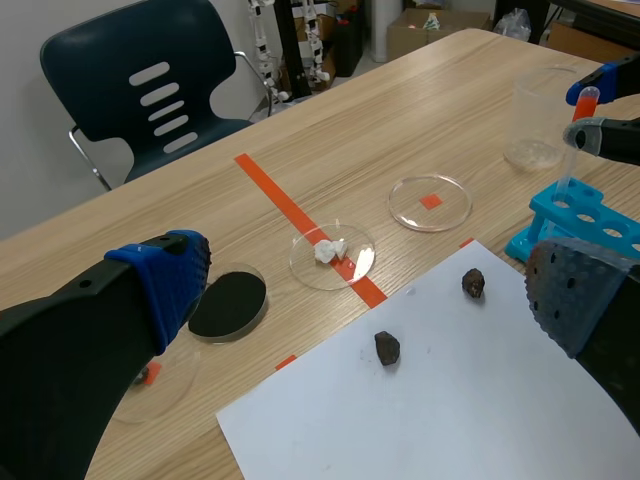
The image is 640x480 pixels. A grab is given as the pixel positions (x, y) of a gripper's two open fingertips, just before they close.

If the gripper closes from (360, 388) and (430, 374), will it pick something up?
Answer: No

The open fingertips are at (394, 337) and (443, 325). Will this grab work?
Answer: No

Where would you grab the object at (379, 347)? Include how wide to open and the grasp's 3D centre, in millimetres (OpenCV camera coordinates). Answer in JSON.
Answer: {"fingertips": [[363, 353], [410, 347]], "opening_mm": 40, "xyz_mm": [54, 88, 333]}

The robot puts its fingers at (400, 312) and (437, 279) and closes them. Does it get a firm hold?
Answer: No

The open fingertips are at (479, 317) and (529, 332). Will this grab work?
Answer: No

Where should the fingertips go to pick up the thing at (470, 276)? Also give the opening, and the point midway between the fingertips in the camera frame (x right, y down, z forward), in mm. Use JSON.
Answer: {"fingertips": [[449, 281], [494, 293]], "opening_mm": 40, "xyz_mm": [137, 37, 362]}

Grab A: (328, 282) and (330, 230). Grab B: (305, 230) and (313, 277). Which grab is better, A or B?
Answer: A

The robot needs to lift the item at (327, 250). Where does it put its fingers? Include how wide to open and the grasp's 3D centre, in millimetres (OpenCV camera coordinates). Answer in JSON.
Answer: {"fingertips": [[331, 238], [333, 272]], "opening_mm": 47, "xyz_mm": [9, 8, 412]}

